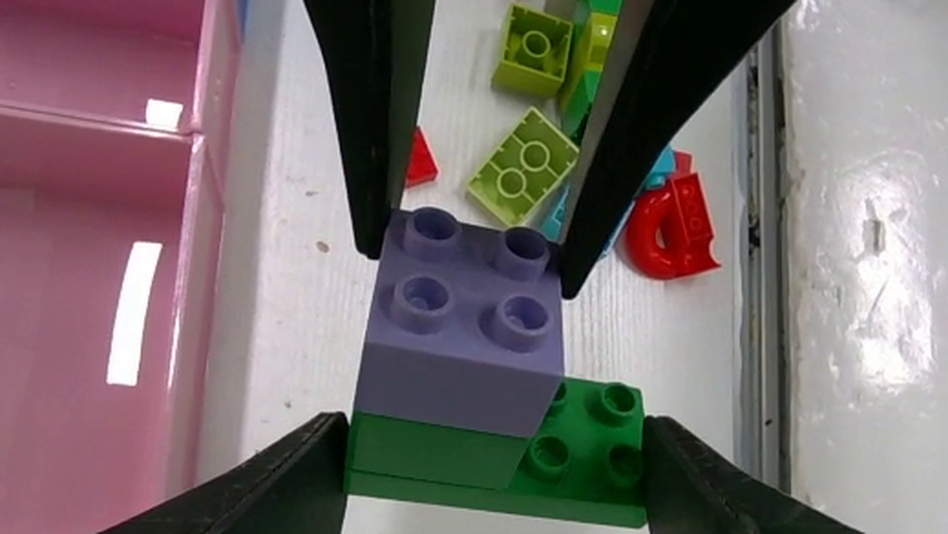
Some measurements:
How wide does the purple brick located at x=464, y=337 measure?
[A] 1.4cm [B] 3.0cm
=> [B]
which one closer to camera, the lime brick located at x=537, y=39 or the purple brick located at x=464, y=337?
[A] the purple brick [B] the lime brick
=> [A]
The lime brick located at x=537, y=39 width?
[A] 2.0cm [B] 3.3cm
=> [B]
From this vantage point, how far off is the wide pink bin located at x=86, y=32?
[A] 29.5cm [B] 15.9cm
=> [A]
